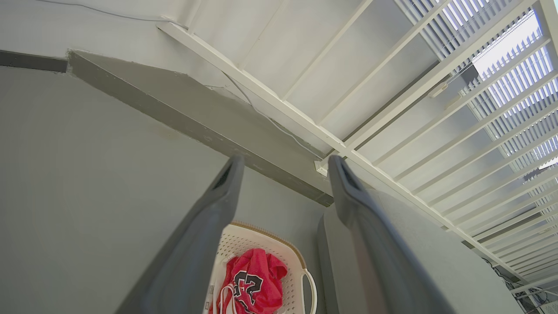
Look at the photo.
Find which of the point at (153, 59) and the point at (434, 142) lies farther from the camera.
Answer:
the point at (434, 142)
How far from the point at (65, 229) is the point at (153, 59), in cm?
Answer:
approximately 57.0 cm
distance from the point at (308, 185) to the point at (70, 264), in cm?
Answer:
approximately 75.7 cm
quick q: the point at (253, 300) farther from cam than the point at (481, 218)? (Y/N)
Answer:
N
